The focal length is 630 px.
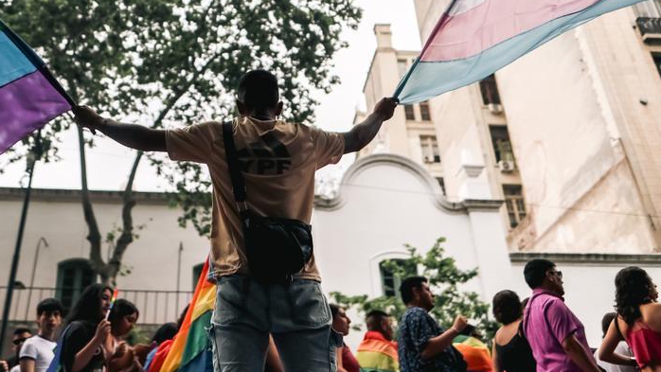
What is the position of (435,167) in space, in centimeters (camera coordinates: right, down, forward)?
(588, -113, 3747)

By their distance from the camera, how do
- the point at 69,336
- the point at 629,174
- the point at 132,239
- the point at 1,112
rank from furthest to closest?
the point at 629,174, the point at 132,239, the point at 69,336, the point at 1,112

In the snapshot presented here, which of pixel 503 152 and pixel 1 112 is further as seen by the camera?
pixel 503 152

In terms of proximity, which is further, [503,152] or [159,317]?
[503,152]

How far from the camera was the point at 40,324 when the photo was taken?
19.3 feet

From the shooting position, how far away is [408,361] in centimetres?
547

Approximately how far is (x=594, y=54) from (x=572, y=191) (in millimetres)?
4826

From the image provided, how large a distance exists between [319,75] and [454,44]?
48.7 feet

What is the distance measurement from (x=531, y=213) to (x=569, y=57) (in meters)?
6.32

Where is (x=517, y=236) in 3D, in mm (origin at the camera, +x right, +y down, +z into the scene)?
(7579, 2029, 27444)

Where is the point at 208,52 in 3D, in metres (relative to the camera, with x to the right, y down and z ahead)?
(-3.52, -3.86, 17.78)

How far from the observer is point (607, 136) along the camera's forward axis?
2168cm

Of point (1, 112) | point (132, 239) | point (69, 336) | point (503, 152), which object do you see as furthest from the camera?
point (503, 152)

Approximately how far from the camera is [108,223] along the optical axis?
21237mm

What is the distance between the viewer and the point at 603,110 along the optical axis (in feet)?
71.8

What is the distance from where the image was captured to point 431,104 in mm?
34353

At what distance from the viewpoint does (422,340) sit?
535cm

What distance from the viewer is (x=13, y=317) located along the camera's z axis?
63.4 feet

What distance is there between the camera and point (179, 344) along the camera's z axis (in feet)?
14.2

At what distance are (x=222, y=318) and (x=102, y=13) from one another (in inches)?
619

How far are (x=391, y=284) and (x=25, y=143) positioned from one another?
1122cm

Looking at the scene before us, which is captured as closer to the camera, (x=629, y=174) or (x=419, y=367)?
(x=419, y=367)

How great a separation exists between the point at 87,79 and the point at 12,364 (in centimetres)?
1138
